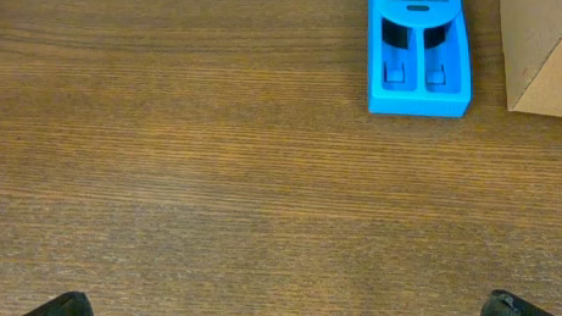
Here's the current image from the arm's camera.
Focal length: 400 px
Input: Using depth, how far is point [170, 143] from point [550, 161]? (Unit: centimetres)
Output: ~20.8 cm
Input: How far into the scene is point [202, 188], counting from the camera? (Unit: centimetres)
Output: ~21.3 cm
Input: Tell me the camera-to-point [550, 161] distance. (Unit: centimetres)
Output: ~20.5 cm
